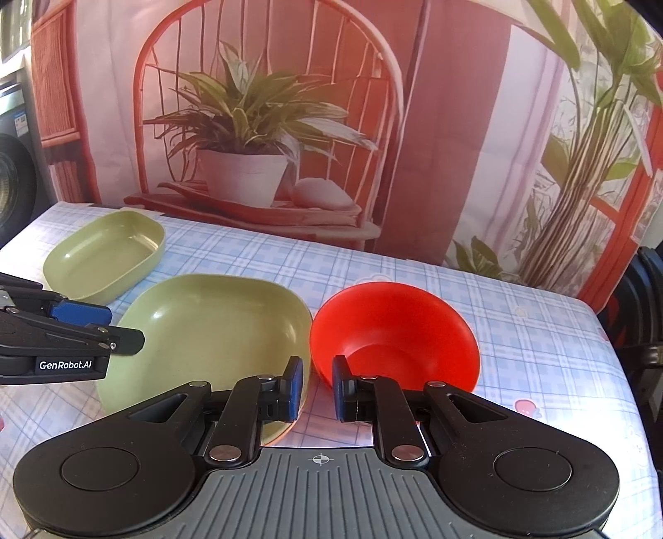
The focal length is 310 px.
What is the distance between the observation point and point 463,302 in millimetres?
310

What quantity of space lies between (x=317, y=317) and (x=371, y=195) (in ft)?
0.93

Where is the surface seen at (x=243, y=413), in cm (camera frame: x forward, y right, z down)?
(7.2, -1.8, 3.1)

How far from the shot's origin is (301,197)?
45.4 centimetres

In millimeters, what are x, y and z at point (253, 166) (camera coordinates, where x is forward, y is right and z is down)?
(427, -93, -179)

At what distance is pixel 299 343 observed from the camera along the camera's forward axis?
0.22 metres

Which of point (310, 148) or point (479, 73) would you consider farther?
point (310, 148)

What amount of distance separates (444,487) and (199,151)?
0.50m

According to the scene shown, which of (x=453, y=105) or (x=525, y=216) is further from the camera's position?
(x=525, y=216)

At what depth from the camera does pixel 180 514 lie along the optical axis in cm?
3.8

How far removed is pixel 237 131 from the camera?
392mm

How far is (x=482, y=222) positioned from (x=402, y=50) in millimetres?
274

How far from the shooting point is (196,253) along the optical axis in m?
0.34

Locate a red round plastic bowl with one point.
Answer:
(394, 332)

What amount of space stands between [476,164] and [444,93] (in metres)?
0.11

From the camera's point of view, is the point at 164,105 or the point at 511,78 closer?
the point at 511,78

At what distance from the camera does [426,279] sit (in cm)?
33.6

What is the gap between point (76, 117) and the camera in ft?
1.27
